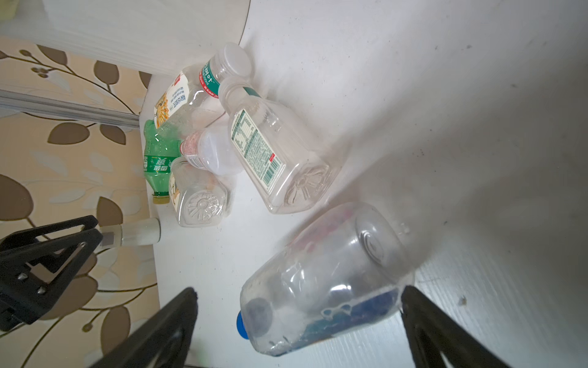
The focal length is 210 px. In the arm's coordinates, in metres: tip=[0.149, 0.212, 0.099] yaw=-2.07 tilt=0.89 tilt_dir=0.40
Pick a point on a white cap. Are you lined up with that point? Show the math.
White cap: pixel (233, 59)
Where the gripper would land if lowered straight down: (335, 276)
Offset right in the picture ≈ -0.151 m
Offset up in the picture ≈ 0.184 m
Picture right, in the arm's axes = (cos(yaw), sin(yaw)) = (cos(-2.07), sin(-2.07)) = (-0.479, -0.878)
Picture up, in the arm's axes = (-sin(yaw), cos(yaw)) = (0.878, -0.479)
Move = offset right × picture right + offset up × picture up = -0.151 × (-0.479, -0.878) + 0.184 × (0.878, -0.479) = (0.234, 0.044) m
New position = tip + move = (0.149, 0.212) + (0.234, 0.044) = (0.383, 0.256) m
Length of the move = √(0.234² + 0.044²) = 0.238 m
Lined up (within 0.02 m)? 0.238 ≥ 0.02, so no
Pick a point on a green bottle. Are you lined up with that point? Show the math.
Green bottle: pixel (162, 150)
Where the gripper would land if lowered straight down: (335, 276)
Offset right in the picture ≈ -0.413 m
Offset up in the picture ≈ 0.116 m
Picture right, in the arm's axes = (cos(yaw), sin(yaw)) = (cos(-2.07), sin(-2.07)) = (-0.479, -0.878)
Picture up, in the arm's axes = (-sin(yaw), cos(yaw)) = (0.878, -0.479)
Move = offset right × picture right + offset up × picture up = -0.413 × (-0.479, -0.878) + 0.116 × (0.878, -0.479) = (0.300, 0.307) m
New position = tip + move = (0.149, 0.212) + (0.300, 0.307) = (0.449, 0.519) m
Length of the move = √(0.300² + 0.307²) = 0.429 m
Lined up (within 0.02 m)? 0.429 ≥ 0.02, so no
